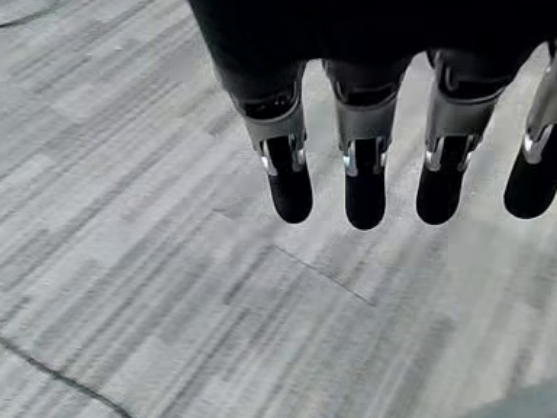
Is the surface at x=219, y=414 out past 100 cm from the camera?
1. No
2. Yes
1
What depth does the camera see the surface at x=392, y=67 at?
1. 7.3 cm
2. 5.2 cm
1
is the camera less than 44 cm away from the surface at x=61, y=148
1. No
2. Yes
1
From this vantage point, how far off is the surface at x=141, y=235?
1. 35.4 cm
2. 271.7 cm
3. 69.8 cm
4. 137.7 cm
3
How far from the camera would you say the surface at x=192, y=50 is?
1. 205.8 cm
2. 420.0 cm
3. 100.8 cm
3
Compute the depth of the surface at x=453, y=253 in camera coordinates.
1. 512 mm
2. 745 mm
2
